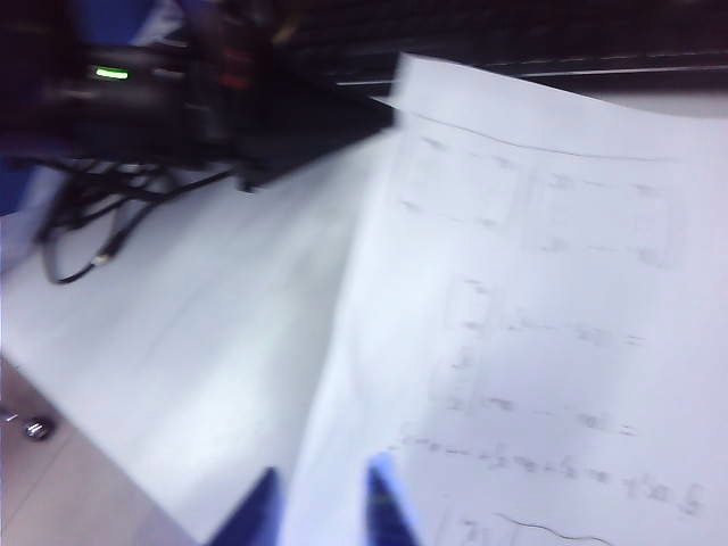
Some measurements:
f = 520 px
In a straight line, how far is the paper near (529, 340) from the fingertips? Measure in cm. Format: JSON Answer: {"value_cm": 19.7}
